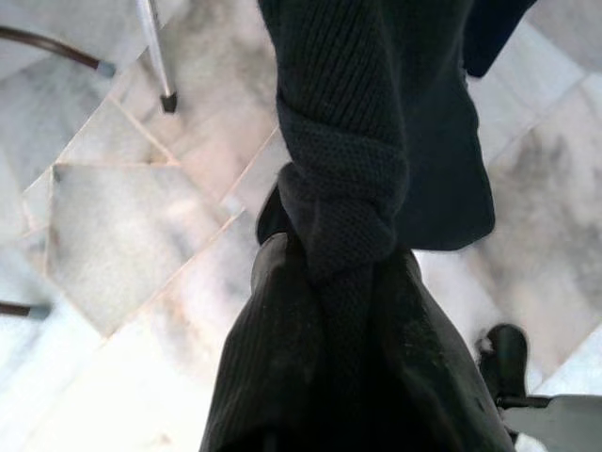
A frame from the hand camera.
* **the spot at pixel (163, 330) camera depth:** 65.2cm.
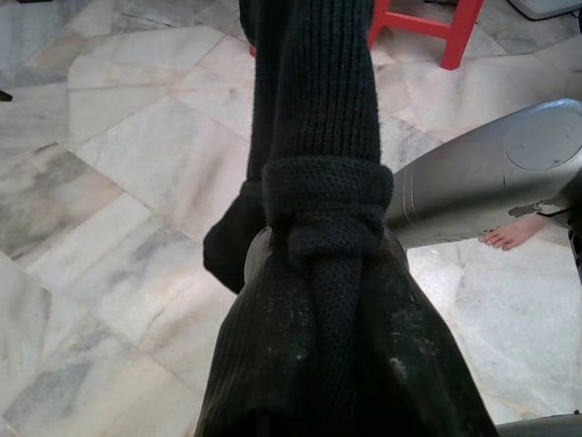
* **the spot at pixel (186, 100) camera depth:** 113.0cm.
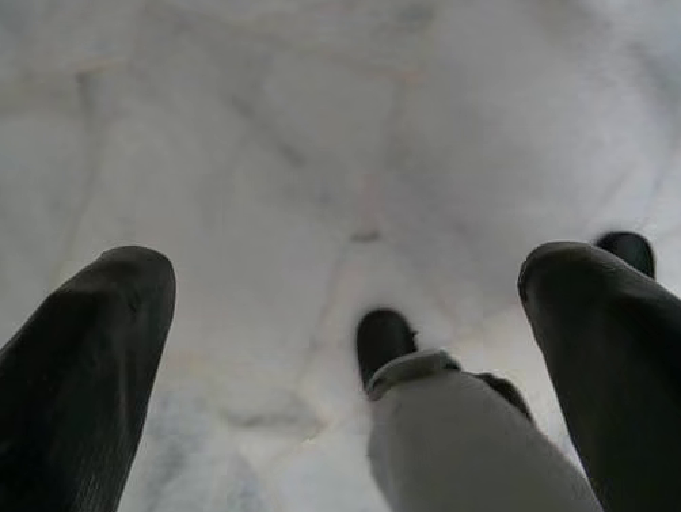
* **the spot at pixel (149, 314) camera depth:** 8.6cm.
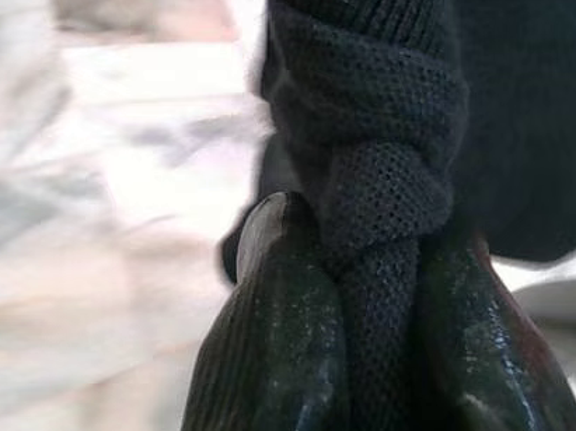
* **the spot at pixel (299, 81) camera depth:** 7.0cm.
